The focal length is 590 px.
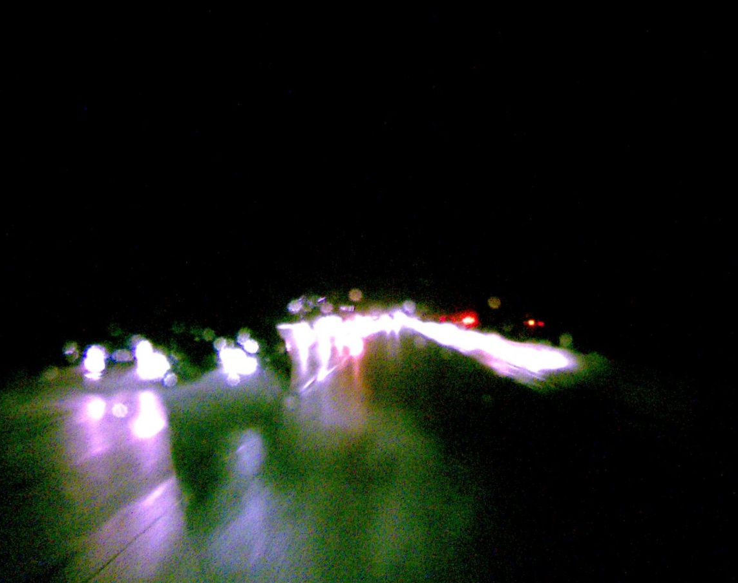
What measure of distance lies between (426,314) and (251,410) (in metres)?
7.66

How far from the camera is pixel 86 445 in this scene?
336 inches

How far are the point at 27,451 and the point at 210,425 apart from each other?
2.65 meters

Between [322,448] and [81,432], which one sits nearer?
[322,448]

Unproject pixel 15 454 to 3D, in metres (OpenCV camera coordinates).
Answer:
(-4.75, 2.20, 7.99)

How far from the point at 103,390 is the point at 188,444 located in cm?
733

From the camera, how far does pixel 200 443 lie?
825 cm

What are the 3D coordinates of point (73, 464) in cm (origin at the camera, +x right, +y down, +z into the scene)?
(-363, 212, 725)

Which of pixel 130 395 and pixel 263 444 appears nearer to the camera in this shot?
pixel 263 444

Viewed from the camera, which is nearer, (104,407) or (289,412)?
(289,412)

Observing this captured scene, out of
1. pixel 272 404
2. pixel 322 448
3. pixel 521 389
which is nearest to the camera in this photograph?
pixel 322 448

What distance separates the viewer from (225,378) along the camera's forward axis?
10056 millimetres

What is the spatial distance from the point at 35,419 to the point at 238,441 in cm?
493

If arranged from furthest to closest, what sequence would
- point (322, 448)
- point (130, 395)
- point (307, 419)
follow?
point (130, 395)
point (307, 419)
point (322, 448)

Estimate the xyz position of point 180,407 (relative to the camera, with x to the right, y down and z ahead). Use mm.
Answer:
(-3148, 1942, 9851)

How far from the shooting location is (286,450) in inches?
296

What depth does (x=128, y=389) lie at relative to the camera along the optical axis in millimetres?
14804

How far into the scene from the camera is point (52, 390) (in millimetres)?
15780

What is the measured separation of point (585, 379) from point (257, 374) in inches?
216

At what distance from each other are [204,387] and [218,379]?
0.90 feet

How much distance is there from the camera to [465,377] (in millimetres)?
15292

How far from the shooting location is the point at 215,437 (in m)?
9.84

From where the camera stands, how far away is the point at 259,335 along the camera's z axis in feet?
39.3
